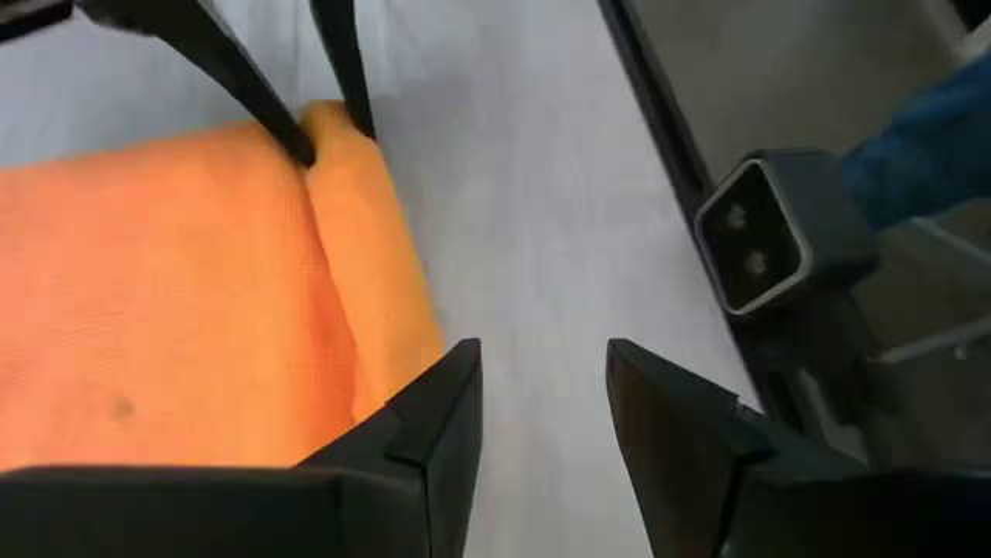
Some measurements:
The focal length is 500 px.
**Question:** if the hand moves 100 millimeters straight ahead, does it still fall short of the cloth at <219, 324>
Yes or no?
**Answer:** no

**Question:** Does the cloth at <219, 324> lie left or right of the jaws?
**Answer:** left

